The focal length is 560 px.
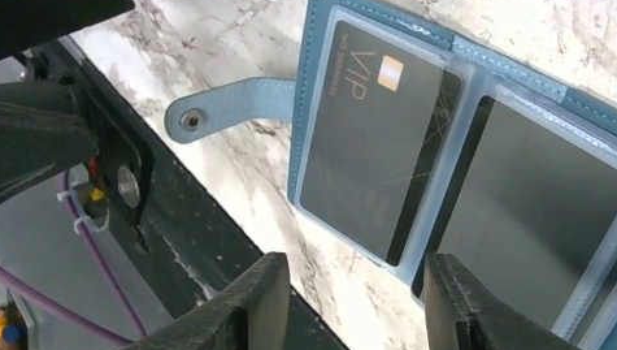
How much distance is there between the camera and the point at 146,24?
0.357 metres

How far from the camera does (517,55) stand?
175 mm

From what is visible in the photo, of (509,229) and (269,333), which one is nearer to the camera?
(269,333)

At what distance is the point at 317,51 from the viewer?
21.8 cm

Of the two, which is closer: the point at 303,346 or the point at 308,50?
the point at 308,50

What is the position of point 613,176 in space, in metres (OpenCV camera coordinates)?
(0.083, 0.000, 0.144)

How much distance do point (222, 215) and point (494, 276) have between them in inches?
7.79

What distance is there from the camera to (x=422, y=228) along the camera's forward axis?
8.18 inches

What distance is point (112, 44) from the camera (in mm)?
400

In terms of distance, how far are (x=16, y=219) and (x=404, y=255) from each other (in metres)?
0.619

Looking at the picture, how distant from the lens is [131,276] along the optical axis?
1.546 ft

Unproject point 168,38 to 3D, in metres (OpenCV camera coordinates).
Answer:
(-0.079, -0.078, 0.340)

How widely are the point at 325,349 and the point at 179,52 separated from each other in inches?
7.25

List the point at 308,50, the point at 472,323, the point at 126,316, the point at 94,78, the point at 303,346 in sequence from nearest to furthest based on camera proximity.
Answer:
the point at 472,323 < the point at 308,50 < the point at 303,346 < the point at 94,78 < the point at 126,316

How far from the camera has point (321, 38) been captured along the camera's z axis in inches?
8.47

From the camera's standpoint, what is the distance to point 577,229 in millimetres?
155

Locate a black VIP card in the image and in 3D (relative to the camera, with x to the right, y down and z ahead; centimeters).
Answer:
(374, 158), at (2.6, -0.6, 21.5)

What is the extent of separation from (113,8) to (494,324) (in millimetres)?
214
